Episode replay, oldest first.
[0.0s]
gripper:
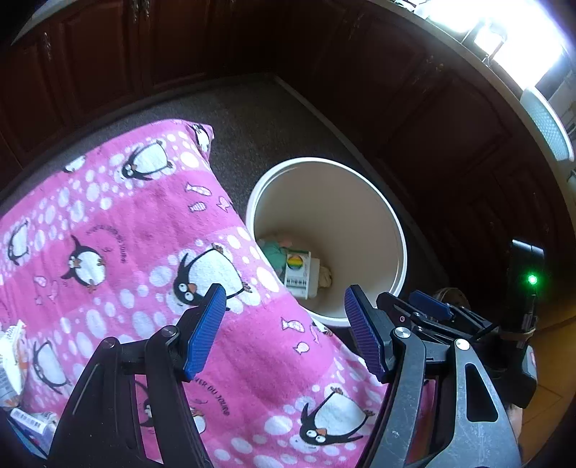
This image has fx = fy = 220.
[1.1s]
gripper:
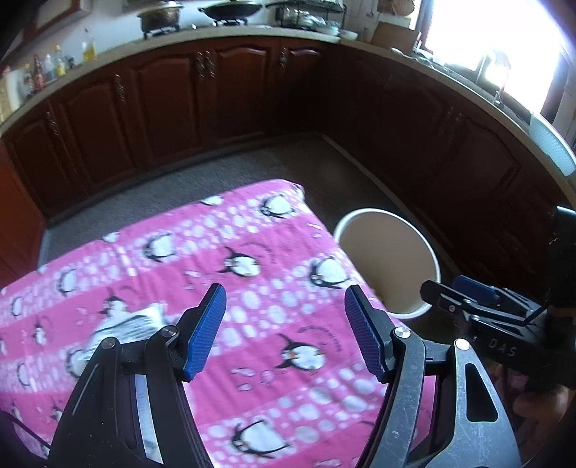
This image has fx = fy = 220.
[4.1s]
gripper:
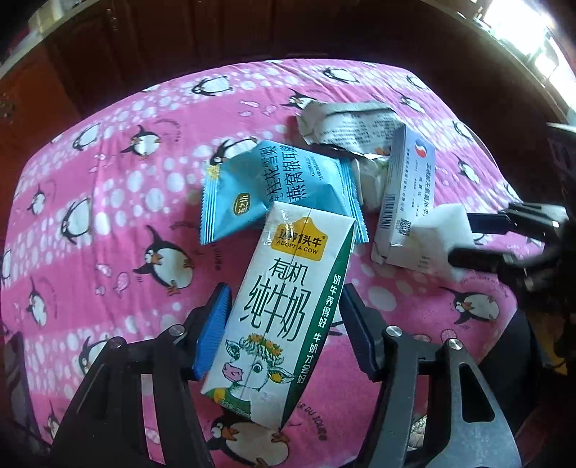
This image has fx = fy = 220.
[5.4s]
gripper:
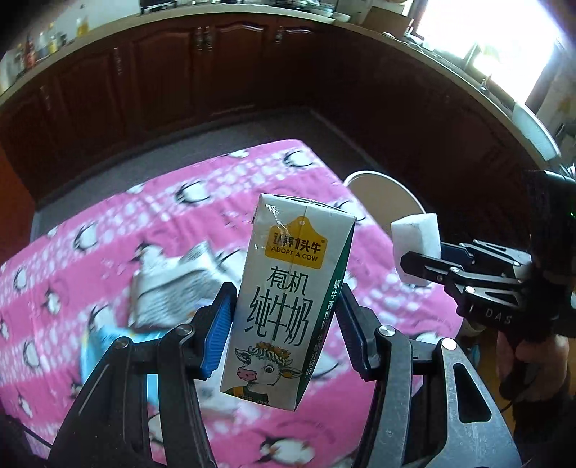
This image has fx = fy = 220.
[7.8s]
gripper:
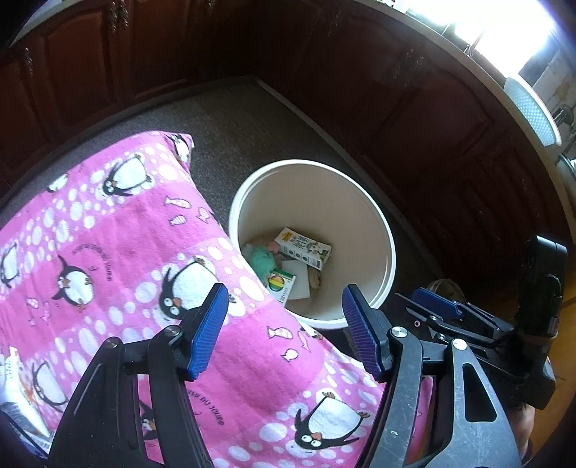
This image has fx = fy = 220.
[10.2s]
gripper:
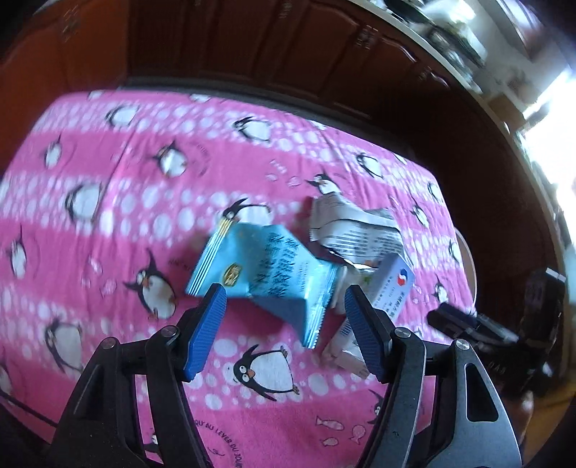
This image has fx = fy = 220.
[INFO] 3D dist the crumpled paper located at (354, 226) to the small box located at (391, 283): 6.9 cm
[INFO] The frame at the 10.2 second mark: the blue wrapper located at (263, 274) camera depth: 16.7 cm
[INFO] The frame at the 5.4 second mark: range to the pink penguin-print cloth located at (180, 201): 30.0 cm
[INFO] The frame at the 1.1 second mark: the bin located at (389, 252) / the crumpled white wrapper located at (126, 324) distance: 59.4 cm
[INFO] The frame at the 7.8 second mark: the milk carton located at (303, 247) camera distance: 48.2 cm
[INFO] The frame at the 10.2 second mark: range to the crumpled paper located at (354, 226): 21.7 cm
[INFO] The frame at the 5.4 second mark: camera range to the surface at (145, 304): 18.8 cm
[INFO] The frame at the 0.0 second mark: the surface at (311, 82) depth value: 100.4 cm
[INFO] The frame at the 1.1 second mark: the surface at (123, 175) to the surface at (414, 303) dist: 141.9 cm
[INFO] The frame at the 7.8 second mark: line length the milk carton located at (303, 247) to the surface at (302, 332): 30.3 cm
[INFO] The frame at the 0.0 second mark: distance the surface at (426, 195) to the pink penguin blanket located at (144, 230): 100.5 cm
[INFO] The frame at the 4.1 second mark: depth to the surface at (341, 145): 17.8 cm
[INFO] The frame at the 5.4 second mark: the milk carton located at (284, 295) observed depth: 10.1 cm
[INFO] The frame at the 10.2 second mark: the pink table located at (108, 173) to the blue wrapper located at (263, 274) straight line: 20.4 cm
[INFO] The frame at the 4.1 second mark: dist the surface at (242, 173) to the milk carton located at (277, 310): 10.4 cm
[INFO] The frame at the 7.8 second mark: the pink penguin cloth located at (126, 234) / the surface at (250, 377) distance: 15.2 cm
